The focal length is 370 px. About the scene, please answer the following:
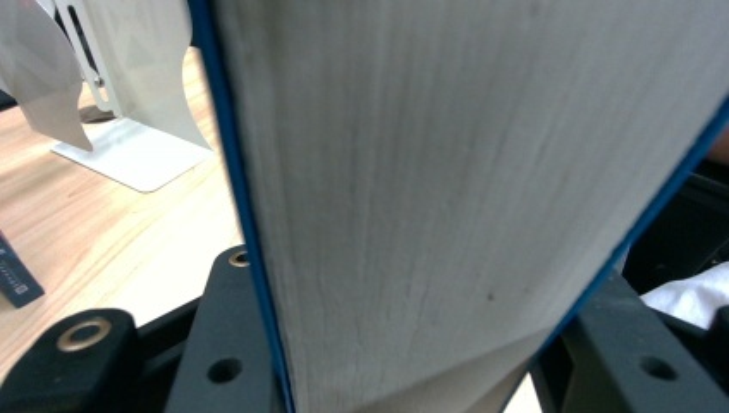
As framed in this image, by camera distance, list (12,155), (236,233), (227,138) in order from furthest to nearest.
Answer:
(12,155) → (236,233) → (227,138)

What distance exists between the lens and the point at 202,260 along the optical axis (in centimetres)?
27.6

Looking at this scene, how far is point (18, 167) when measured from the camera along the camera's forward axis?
1.106 ft

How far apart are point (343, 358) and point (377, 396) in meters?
0.015

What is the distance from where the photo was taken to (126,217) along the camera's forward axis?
30.2 centimetres

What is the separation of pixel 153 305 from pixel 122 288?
1.11 inches

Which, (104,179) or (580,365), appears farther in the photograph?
(104,179)

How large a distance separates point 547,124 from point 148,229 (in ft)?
1.046

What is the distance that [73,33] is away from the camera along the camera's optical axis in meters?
0.353

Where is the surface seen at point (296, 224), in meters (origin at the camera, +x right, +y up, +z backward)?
(-0.008, -0.002, -0.044)

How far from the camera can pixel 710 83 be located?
42 mm

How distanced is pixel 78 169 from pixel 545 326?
1.349 feet

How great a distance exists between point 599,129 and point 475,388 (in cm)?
5.5

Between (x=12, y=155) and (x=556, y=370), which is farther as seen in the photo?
(x=12, y=155)

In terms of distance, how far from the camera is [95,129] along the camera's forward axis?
15.63 inches

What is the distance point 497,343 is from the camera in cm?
6.6

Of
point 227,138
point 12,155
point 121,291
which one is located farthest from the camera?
point 12,155

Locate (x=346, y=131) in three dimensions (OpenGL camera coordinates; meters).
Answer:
(-0.002, 0.008, -0.039)

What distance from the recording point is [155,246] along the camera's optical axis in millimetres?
282

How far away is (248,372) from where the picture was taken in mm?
56

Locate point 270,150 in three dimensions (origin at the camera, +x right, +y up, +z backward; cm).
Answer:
(-1.0, 0.6, -3.9)

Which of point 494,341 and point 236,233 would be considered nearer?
point 494,341
